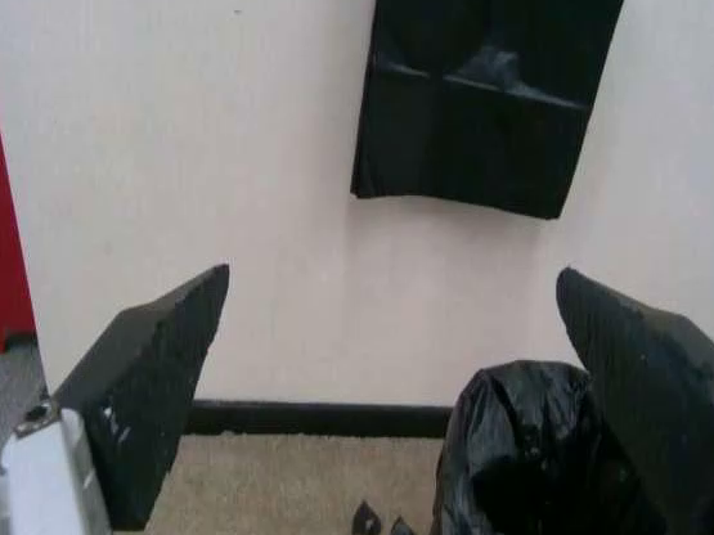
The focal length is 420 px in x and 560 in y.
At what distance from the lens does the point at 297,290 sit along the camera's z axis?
63.6 centimetres

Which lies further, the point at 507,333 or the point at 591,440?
the point at 507,333

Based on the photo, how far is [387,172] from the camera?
54.0 centimetres

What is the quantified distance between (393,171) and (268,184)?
17.2cm

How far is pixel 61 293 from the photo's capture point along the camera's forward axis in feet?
1.907

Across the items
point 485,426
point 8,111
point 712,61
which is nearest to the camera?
point 485,426

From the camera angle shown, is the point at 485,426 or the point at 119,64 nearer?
the point at 485,426

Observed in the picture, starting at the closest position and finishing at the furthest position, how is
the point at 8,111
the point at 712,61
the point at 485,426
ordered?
the point at 485,426, the point at 8,111, the point at 712,61

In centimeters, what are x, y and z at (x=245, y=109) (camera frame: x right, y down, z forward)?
(-14.3, -15.1, 53.4)

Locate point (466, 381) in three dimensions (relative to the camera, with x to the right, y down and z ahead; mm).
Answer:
(201, 156, 750)

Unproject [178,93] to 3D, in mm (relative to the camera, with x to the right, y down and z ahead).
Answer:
(-221, -162, 515)

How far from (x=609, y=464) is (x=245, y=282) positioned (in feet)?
1.638

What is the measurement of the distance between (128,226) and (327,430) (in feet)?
1.326

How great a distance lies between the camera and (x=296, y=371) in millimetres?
688

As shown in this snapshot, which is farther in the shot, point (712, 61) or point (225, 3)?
point (712, 61)

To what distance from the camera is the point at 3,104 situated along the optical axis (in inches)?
19.32

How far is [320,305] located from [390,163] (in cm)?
21.1

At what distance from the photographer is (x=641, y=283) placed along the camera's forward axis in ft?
2.367

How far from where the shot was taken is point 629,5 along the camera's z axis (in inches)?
21.78

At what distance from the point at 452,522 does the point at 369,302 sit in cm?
34.8

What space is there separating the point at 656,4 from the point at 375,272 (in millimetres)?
471

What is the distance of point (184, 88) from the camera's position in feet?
1.685

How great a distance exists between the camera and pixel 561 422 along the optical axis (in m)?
0.456
